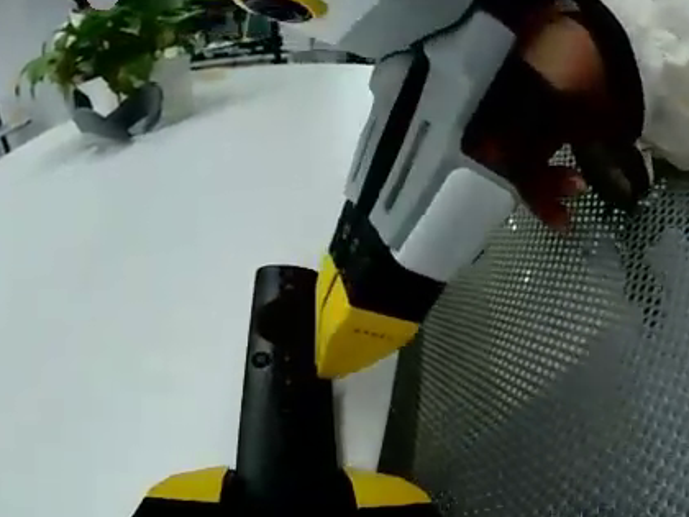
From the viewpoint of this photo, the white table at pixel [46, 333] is 155mm away.
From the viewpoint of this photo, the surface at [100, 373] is 141mm away.
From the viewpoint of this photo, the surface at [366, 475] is 91mm away.
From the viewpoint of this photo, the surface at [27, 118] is 1756mm away.
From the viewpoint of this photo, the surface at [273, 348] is 138mm away.
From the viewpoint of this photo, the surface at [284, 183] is 315mm away.
